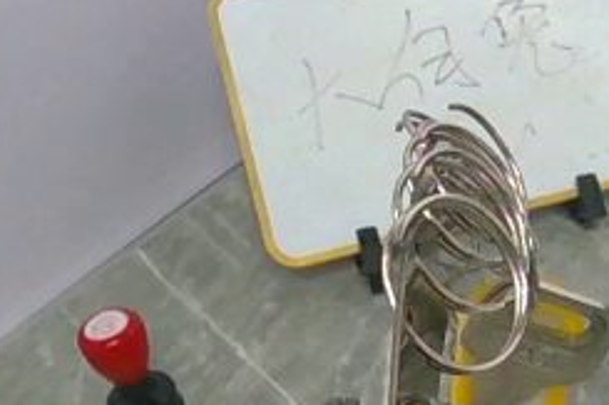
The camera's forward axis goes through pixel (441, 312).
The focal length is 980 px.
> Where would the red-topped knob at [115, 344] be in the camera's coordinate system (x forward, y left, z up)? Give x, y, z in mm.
(509, 171, -17)
